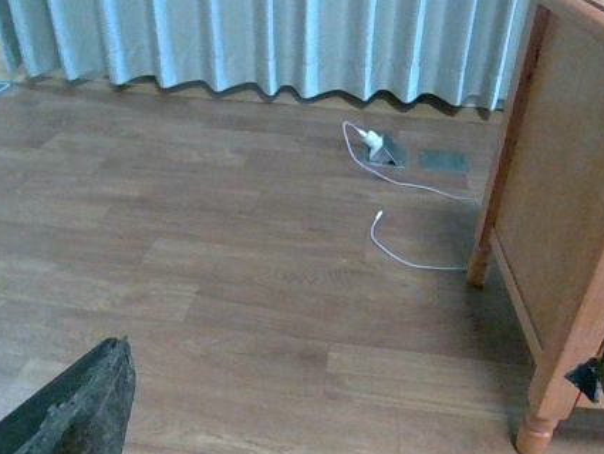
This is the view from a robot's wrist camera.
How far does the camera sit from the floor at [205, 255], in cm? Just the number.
108.3
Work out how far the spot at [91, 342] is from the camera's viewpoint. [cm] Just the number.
87.7
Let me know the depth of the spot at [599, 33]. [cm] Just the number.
52.7
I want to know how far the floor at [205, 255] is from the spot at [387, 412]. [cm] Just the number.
47.6
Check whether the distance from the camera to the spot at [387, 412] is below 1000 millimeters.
Yes.
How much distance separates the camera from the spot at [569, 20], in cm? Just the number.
61.5
